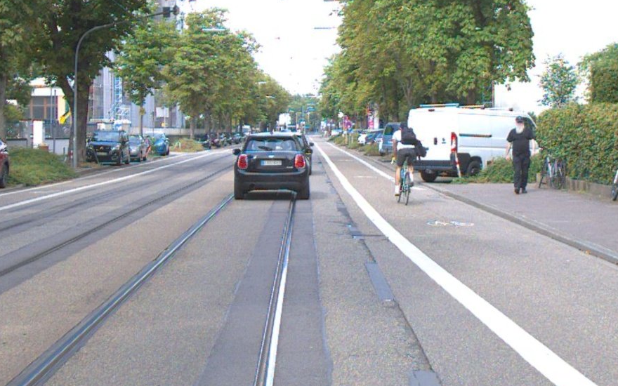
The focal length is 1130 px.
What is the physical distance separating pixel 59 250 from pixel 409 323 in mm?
6975

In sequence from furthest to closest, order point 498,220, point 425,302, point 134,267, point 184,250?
point 498,220
point 184,250
point 134,267
point 425,302

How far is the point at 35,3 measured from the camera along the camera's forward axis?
1474 inches

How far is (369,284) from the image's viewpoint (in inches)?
451

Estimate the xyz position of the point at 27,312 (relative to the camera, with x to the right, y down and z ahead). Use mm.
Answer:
(-2424, 977, 9754)

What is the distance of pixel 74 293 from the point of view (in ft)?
35.6

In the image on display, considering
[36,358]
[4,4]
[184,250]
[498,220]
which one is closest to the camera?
[36,358]

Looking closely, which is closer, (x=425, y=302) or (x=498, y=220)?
(x=425, y=302)

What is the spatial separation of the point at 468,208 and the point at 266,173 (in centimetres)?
439

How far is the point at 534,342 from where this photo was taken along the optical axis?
332 inches

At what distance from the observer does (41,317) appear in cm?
945

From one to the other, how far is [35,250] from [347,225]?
19.5 feet

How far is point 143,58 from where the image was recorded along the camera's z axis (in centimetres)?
6493

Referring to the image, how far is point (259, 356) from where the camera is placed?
25.8 feet

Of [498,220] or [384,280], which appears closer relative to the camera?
[384,280]

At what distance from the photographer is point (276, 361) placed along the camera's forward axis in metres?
7.72

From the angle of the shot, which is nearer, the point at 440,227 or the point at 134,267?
the point at 134,267

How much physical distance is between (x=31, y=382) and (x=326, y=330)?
100 inches

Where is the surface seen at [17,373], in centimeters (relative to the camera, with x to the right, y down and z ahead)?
(-188, 111, 736)

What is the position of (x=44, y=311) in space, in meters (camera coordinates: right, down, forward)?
(-2.28, 0.97, 9.76)

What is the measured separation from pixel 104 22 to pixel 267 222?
30.0m

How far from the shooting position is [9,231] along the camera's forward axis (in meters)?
17.7

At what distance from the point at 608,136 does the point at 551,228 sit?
23.6ft
